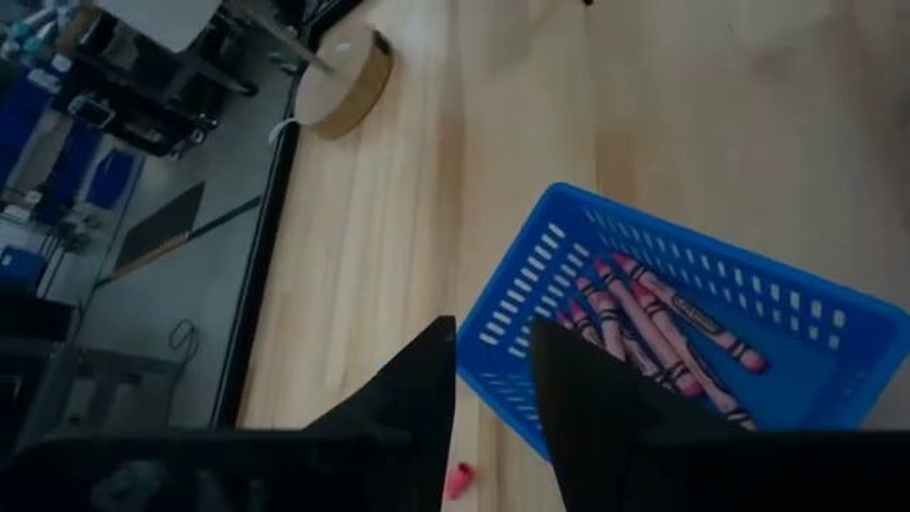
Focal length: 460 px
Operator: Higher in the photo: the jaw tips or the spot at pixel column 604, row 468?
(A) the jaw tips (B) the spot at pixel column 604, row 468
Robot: A
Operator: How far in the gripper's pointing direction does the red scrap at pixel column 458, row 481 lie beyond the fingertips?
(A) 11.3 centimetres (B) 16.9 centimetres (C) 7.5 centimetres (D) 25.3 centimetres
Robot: A
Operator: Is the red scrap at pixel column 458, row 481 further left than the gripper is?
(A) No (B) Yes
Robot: B
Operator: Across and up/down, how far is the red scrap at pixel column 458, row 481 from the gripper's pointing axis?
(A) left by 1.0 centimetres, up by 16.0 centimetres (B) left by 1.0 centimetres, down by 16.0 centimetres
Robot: B
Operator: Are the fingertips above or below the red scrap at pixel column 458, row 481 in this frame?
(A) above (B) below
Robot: A
